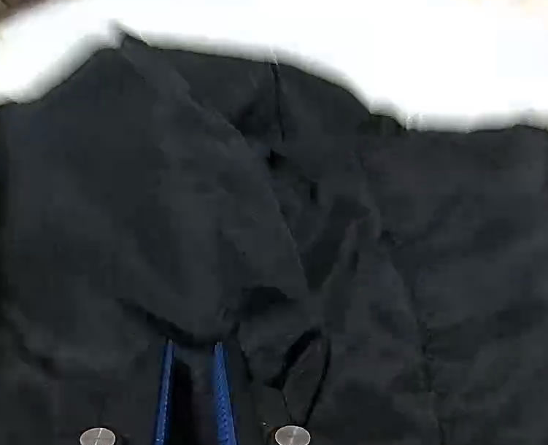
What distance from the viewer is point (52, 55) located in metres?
0.336

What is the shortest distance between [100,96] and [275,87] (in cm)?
8.3

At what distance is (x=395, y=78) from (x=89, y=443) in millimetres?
259

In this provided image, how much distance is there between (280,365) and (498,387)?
0.068 m

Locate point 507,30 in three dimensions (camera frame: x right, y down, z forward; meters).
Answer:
(0.180, -0.141, 0.281)

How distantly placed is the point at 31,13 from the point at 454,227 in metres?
0.467

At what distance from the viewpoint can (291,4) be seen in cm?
32.4

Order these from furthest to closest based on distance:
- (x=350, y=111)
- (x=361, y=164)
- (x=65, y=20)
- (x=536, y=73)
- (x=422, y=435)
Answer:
(x=65, y=20)
(x=536, y=73)
(x=350, y=111)
(x=361, y=164)
(x=422, y=435)

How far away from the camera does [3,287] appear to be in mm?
150

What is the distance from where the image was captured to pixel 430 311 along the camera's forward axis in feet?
0.451

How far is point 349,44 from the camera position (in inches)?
11.36

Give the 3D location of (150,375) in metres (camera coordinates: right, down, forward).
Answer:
(-0.028, 0.035, 0.097)

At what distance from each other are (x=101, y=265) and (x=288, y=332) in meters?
0.070

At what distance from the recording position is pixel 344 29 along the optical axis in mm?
298

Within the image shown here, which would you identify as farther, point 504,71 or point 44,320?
point 504,71

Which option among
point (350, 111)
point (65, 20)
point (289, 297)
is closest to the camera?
point (289, 297)

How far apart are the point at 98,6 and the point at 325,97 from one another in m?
0.293

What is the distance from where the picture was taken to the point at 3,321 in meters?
0.143

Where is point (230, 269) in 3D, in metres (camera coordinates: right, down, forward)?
(-0.014, 0.015, 0.145)

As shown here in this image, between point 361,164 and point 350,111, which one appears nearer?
point 361,164

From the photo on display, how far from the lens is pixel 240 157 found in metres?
0.173

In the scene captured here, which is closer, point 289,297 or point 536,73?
point 289,297

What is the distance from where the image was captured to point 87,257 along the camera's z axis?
153mm
